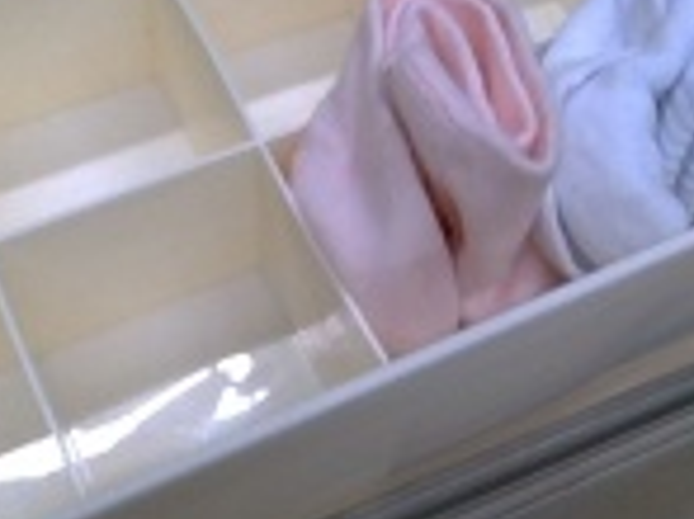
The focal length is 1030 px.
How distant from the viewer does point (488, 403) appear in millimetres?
201

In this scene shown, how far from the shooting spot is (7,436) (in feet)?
0.72

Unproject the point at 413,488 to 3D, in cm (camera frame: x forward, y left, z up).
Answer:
(22.2, -1.4, -5.0)

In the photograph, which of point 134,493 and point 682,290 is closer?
point 134,493

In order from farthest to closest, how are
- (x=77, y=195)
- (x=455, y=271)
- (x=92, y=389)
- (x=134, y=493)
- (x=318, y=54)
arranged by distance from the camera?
(x=318, y=54), (x=77, y=195), (x=92, y=389), (x=455, y=271), (x=134, y=493)

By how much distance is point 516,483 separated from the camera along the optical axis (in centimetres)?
22.4

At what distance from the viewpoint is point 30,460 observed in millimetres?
217

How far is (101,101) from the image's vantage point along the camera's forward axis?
0.27 metres

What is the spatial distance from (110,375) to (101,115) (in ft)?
0.24

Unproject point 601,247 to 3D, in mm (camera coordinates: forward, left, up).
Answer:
(191, -47, 2)

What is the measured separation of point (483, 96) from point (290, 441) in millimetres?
73

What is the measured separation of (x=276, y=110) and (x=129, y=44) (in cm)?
4.0

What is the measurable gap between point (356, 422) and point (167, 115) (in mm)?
130

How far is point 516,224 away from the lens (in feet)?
0.58

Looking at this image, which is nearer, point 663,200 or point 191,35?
point 663,200

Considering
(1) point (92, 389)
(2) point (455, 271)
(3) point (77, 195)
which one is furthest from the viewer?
(3) point (77, 195)

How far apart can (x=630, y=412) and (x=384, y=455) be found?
70 mm

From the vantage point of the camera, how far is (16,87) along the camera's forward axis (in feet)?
0.83

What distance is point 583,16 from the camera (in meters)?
0.22

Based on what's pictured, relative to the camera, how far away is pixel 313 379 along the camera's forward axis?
0.23 meters

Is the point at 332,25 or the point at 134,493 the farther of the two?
the point at 332,25

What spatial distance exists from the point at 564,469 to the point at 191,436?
83 millimetres

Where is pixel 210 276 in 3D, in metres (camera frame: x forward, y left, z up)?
(0.235, 0.031, -0.004)
